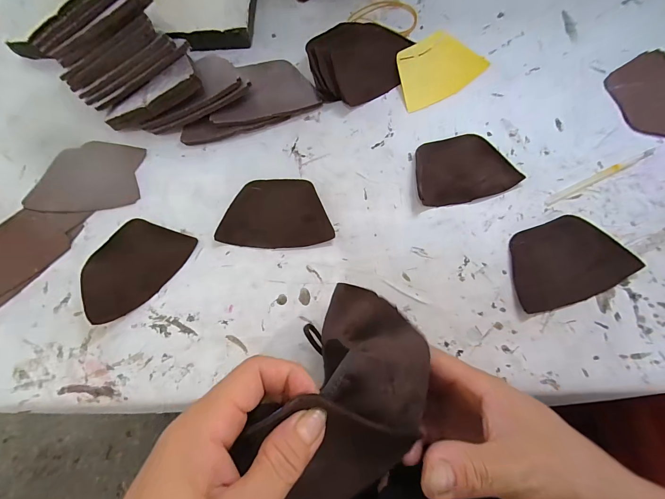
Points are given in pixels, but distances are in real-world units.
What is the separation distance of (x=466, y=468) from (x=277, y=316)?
185 millimetres

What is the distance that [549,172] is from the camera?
0.32 meters

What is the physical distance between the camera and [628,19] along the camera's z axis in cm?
38.6

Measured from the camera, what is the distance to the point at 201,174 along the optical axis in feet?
1.12

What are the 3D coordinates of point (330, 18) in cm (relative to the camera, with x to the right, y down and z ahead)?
(-0.2, -29.3, 40.9)

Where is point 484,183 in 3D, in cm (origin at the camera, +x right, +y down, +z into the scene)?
(15.0, -6.5, 31.6)

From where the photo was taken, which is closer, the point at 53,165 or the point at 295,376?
the point at 295,376

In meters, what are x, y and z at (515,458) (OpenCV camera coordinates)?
(0.087, 0.099, 0.153)

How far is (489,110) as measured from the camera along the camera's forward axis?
1.147ft

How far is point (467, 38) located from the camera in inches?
15.30

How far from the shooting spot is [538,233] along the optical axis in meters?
0.30

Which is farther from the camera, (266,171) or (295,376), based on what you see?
(266,171)

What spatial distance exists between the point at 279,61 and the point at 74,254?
300mm

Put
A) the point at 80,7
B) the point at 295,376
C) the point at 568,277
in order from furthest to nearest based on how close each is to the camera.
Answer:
the point at 80,7
the point at 568,277
the point at 295,376

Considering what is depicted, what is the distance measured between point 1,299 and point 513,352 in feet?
1.52

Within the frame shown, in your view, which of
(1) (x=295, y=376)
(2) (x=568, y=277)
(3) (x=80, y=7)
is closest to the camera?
(1) (x=295, y=376)

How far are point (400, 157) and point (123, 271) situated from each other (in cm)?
29.1

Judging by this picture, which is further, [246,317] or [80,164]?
[80,164]

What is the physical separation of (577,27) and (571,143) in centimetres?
17.0

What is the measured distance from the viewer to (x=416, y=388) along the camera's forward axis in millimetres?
184

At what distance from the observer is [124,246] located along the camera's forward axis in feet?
1.01

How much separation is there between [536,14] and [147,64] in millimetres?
455

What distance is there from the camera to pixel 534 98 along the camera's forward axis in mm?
353
